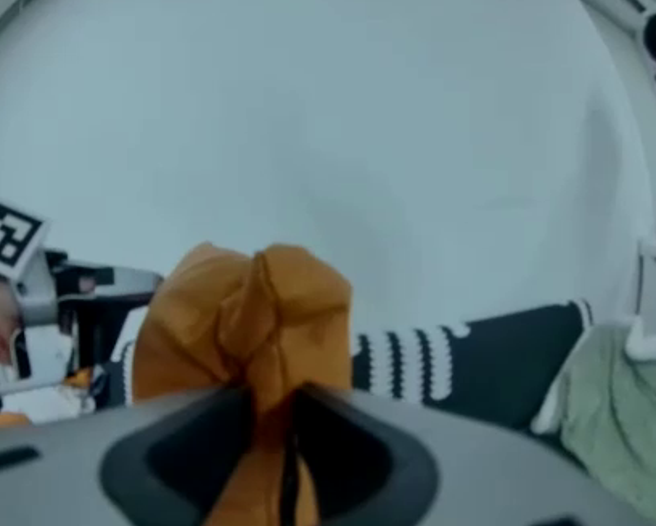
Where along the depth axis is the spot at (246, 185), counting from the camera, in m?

0.54 meters

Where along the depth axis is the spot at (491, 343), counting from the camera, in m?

0.54 meters

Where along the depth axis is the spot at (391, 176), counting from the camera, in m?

0.57 meters

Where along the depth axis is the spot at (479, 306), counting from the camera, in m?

0.60 meters

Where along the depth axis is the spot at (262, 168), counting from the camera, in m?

0.54 meters

